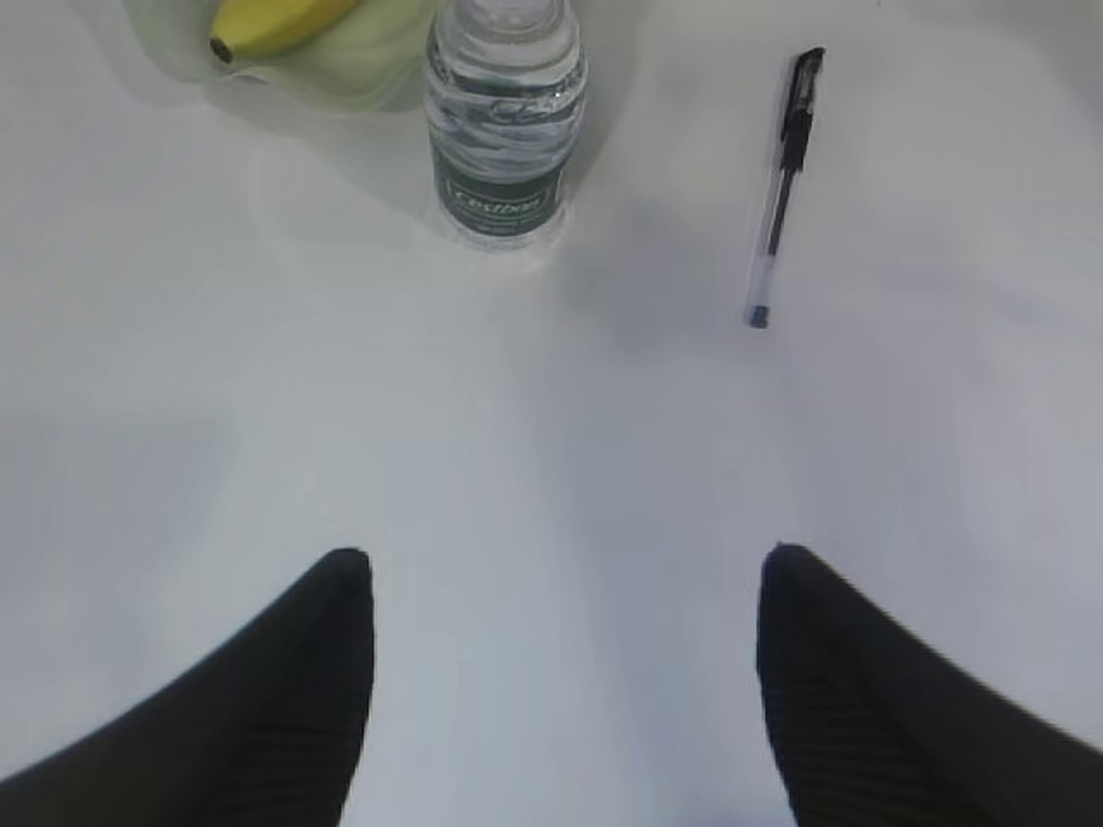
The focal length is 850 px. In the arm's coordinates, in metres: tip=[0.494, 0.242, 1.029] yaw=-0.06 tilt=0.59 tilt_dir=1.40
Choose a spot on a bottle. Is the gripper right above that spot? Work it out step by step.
Bottle: pixel (507, 59)
Spot straight below the gripper: (513, 586)
Offset right in the picture: about -0.010 m
Offset up in the picture: about 0.165 m
Picture right, in the arm's axes = (cos(yaw), sin(yaw)) = (cos(-0.06), sin(-0.06)) = (0.998, -0.060)
Picture up, in the arm's axes = (-sin(yaw), cos(yaw)) = (0.060, 0.998)
Move = offset right * picture right + offset up * picture up = -0.010 * (0.998, -0.060) + 0.165 * (0.060, 0.998) = (0.000, 0.165) m
New position = tip + move = (0.494, 0.242) + (0.000, 0.165) = (0.494, 0.407) m
Distance to move = sqrt(0.000^2 + 0.165^2) = 0.165 m
Lined up (within 0.02 m)? 0.165 >= 0.02, so no
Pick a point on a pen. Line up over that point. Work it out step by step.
Pen: pixel (805, 69)
Spot straight below the gripper: (513, 586)
Offset right in the picture: about 0.140 m
Offset up in the picture: about 0.255 m
Picture right, in the arm's axes = (cos(yaw), sin(yaw)) = (cos(-0.06), sin(-0.06)) = (0.998, -0.060)
Picture up, in the arm's axes = (-sin(yaw), cos(yaw)) = (0.060, 0.998)
Move = offset right * picture right + offset up * picture up = 0.140 * (0.998, -0.060) + 0.255 * (0.060, 0.998) = (0.155, 0.246) m
New position = tip + move = (0.494, 0.242) + (0.155, 0.246) = (0.649, 0.488) m
Distance to move = sqrt(0.155^2 + 0.246^2) = 0.291 m
Lined up to begin with (within 0.02 m)? 0.291 >= 0.02, so no
